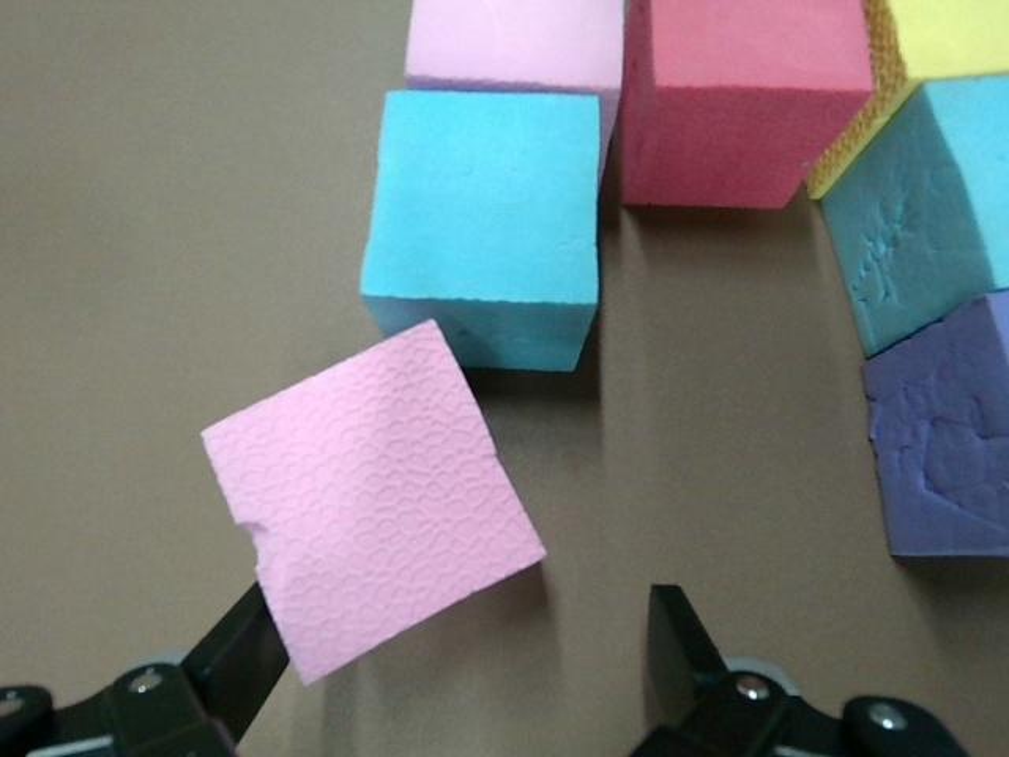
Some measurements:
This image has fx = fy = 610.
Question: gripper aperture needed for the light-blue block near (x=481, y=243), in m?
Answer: Approx. 0.055 m.

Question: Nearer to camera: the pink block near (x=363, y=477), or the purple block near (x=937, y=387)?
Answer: The pink block.

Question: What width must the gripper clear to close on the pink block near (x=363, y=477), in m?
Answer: Approx. 0.054 m.

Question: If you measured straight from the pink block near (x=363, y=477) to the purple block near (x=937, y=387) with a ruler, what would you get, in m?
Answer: Approx. 0.153 m.

